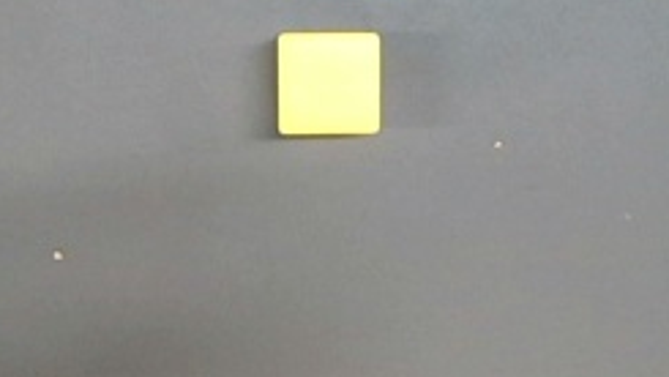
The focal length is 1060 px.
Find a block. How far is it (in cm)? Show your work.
Location: (329, 83)
Endpoints: (274, 84), (380, 84)
Span in the image = 380 - 274 = 106 px
Real span ≈ 5.2 cm
Distance = focal length × real span / span in the image = 1060 × 5.2 / 106 = 52.0 cm
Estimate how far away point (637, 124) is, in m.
0.561
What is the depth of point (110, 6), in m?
0.554
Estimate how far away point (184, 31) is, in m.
0.556
